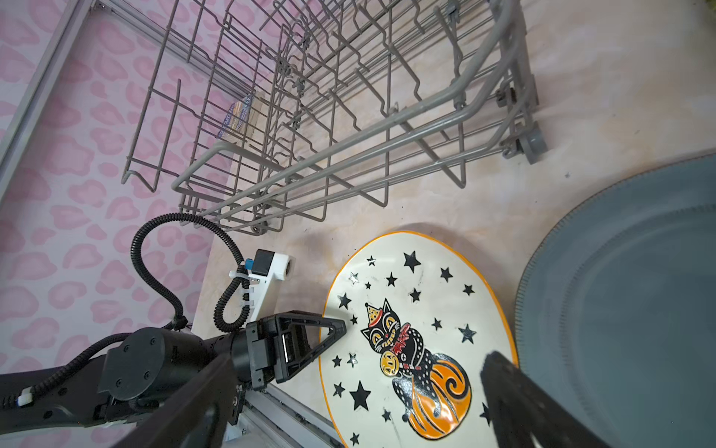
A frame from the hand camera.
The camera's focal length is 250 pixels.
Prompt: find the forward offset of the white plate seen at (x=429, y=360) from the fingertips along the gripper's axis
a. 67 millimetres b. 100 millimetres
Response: b. 100 millimetres

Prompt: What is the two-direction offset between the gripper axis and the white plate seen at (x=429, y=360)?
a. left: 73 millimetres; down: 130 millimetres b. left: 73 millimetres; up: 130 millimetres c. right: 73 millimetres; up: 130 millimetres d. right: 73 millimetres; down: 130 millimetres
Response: d. right: 73 millimetres; down: 130 millimetres

